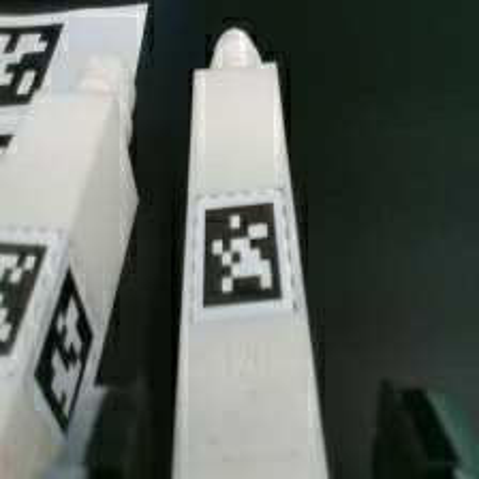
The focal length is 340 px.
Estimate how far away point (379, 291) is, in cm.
11.5
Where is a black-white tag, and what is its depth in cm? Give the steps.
Position in the image: (242, 249)
Endpoints: (196, 258), (287, 249)
Apparent size = sqrt((287 - 196)^2 + (258 - 249)^2) = 91 px
Actual size ≈ 2.3 cm
Depth = focal length * actual size / apparent size = 340 * 2.3 / 91 = 8.6 cm
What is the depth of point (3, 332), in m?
0.078
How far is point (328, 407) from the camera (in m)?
0.100
